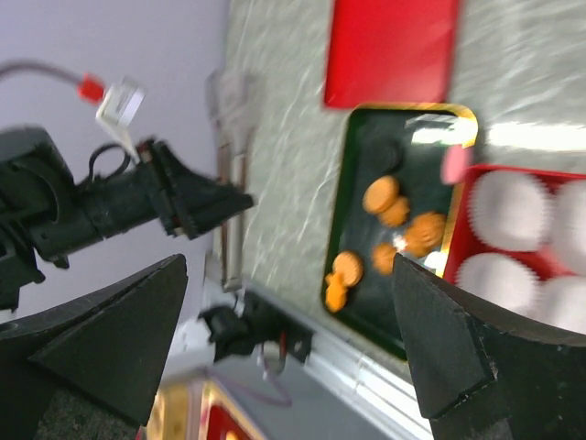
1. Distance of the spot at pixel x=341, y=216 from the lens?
Approx. 53.9 cm.
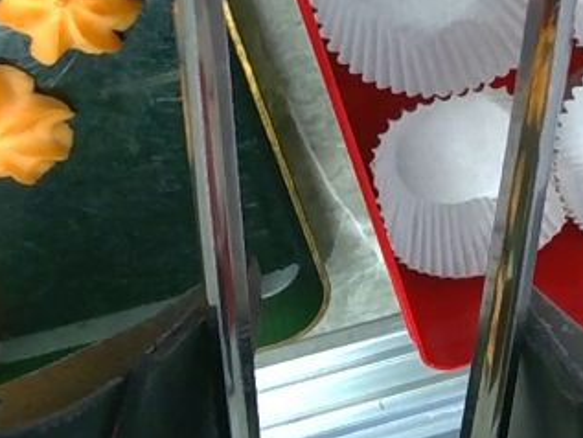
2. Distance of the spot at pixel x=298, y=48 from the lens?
Approx. 23.9 cm.
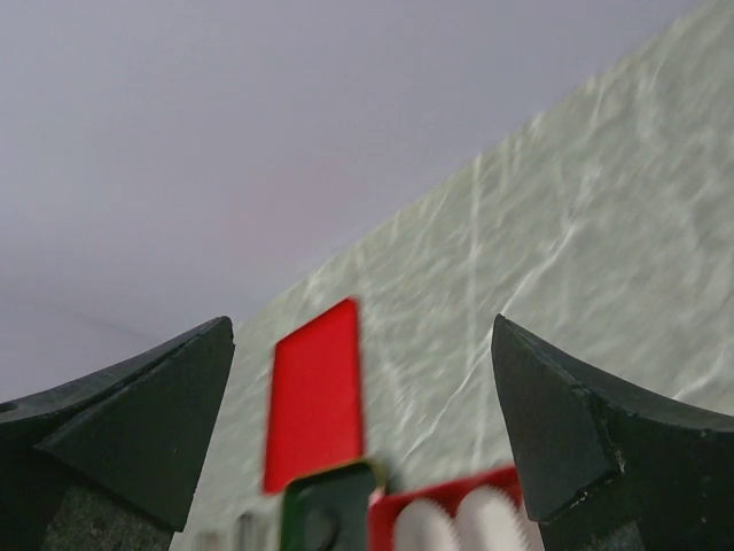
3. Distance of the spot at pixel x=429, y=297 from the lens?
Approx. 57.5 cm.
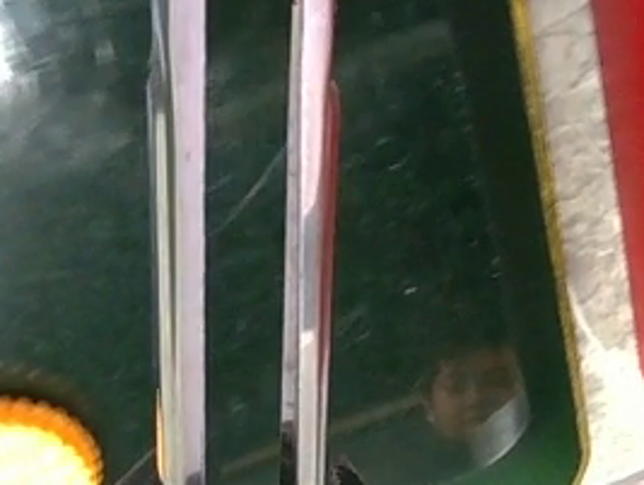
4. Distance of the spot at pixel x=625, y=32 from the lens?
Approx. 18.9 cm.
